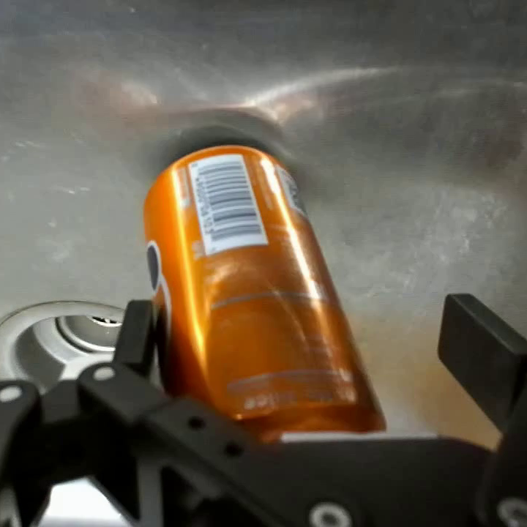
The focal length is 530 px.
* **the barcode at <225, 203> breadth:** 1.7 cm
